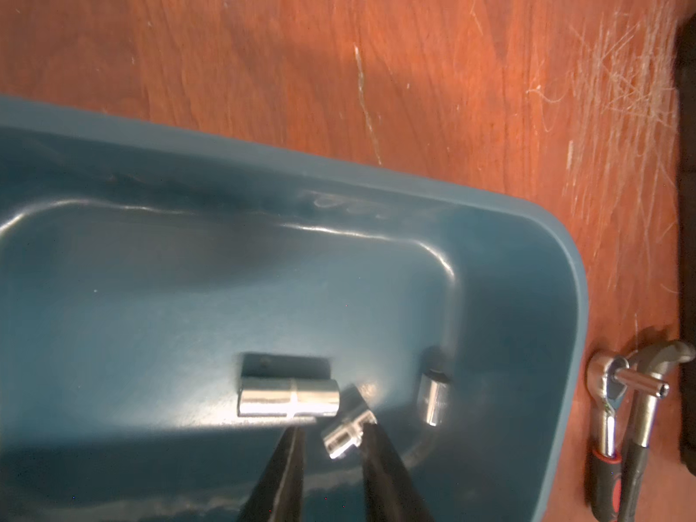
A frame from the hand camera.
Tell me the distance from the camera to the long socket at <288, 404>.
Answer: 14.4 cm
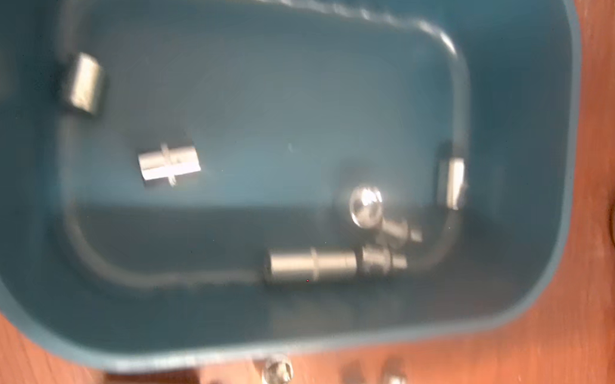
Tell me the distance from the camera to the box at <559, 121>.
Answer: 20.6 cm
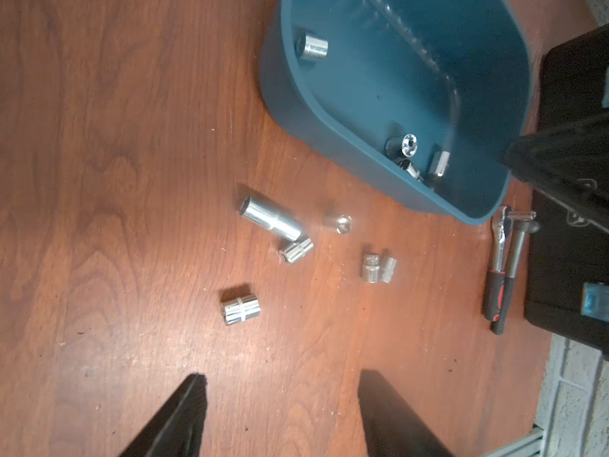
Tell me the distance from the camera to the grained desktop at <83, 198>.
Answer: 14.4 cm
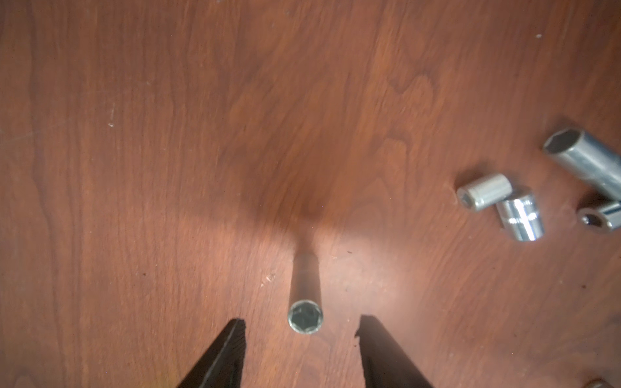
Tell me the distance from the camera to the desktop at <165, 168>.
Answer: 13.9 cm
